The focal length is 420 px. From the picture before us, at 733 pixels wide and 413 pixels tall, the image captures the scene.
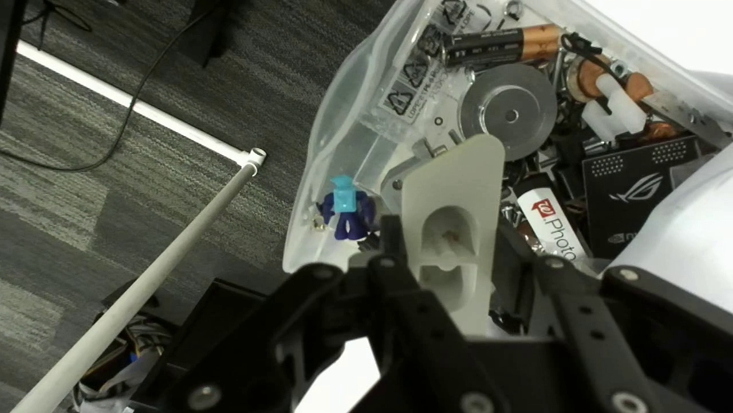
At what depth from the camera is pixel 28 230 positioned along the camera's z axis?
4.217 feet

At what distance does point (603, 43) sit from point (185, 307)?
1427 millimetres

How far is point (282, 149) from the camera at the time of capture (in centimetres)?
114.4

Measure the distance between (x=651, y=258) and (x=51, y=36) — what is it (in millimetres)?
1359

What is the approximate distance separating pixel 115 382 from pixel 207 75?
33.55 inches

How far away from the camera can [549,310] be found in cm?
10.4

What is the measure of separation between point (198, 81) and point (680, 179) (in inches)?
43.72

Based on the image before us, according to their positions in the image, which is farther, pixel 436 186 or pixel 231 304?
pixel 231 304

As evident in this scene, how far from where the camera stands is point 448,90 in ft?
0.63

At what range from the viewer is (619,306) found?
115mm

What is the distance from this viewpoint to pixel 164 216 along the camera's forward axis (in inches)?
48.97

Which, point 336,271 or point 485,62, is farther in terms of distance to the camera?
point 485,62

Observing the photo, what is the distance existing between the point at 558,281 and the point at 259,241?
120.5 cm

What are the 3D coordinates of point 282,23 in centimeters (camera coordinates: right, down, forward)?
(-20.9, -45.0, 102.0)

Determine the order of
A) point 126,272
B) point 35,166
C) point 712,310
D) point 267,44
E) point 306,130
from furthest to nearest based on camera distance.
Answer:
point 126,272, point 35,166, point 306,130, point 267,44, point 712,310

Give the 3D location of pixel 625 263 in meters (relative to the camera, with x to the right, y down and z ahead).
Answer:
(0.108, 0.023, 0.177)

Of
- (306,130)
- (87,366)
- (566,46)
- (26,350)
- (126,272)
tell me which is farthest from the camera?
(26,350)

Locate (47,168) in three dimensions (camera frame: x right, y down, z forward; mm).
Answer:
(-917, -116, 1204)

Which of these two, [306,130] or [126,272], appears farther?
[126,272]

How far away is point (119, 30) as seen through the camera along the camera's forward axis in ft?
3.44

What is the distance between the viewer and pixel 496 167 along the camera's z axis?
0.508 feet

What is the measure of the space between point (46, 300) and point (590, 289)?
1.72m

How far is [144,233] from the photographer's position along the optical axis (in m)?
1.27
